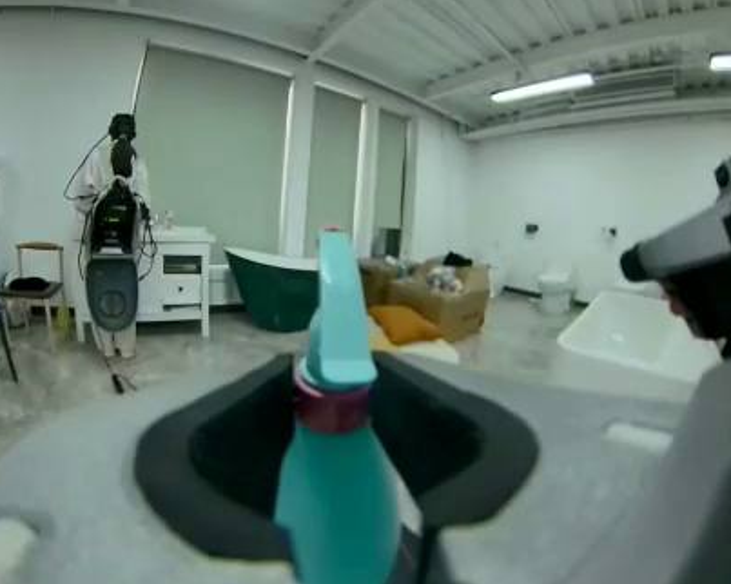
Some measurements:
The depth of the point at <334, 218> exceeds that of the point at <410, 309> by 0.70 m.
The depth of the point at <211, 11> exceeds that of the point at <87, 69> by 0.29 m.
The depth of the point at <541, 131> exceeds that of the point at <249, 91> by 1.46 m.
